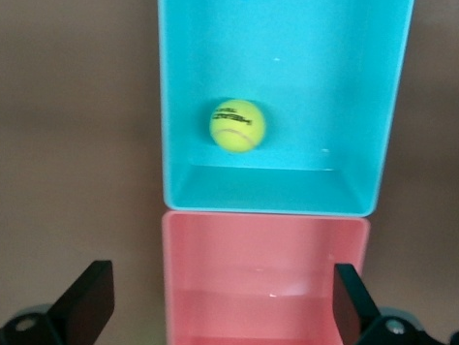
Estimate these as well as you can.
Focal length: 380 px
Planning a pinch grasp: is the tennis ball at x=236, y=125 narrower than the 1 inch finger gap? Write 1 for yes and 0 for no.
0

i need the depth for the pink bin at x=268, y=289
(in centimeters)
approximately 59.0 centimeters

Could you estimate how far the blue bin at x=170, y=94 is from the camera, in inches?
approximately 14.7 inches

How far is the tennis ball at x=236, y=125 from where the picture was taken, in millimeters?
approximately 425 millimeters

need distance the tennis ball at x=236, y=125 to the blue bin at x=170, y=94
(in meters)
approximately 0.087 meters

